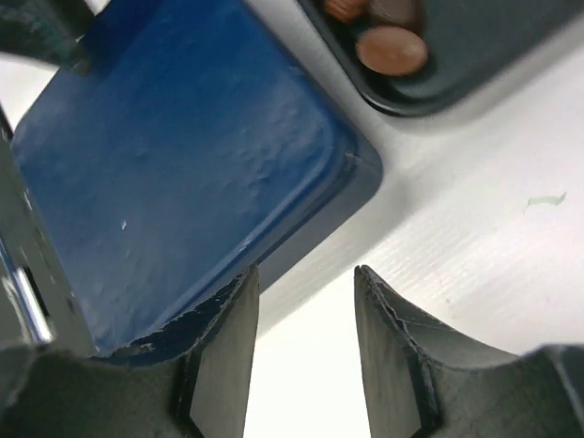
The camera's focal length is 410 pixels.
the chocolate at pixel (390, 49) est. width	2.6 cm
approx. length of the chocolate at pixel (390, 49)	3.8 cm
